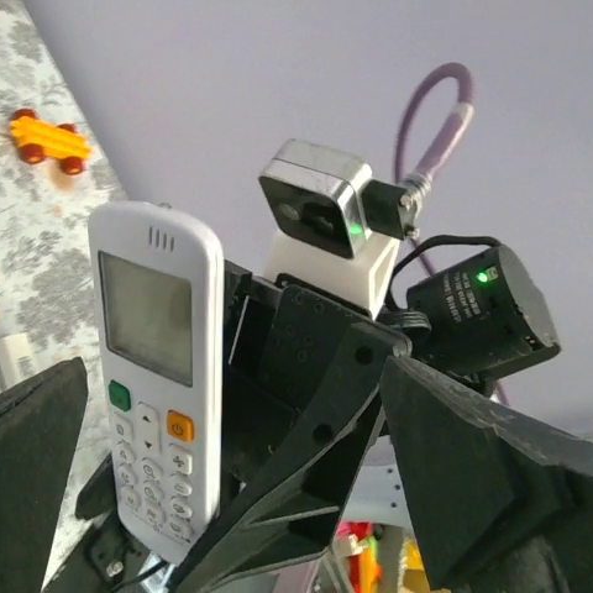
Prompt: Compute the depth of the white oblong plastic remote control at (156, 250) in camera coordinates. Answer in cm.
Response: 14.7

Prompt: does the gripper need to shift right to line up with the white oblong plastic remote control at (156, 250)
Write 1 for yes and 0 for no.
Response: 0

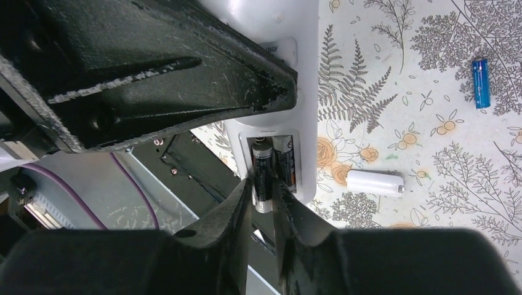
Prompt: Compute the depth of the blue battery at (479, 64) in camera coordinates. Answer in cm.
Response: 22.6

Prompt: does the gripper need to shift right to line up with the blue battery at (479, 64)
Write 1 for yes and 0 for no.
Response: 1

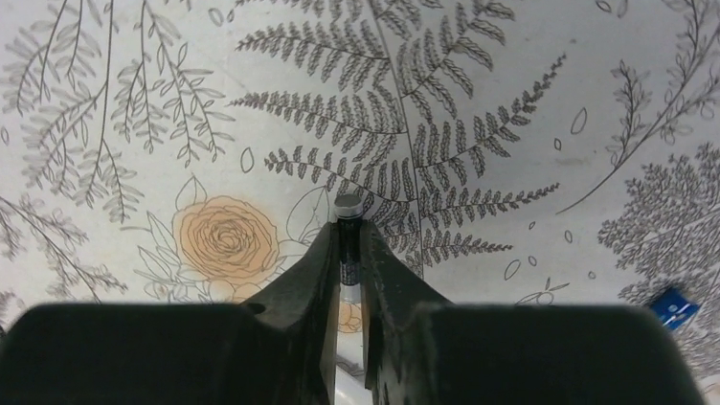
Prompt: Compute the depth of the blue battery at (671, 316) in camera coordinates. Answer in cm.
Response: 3.3

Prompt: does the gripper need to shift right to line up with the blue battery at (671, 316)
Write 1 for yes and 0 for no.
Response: 1

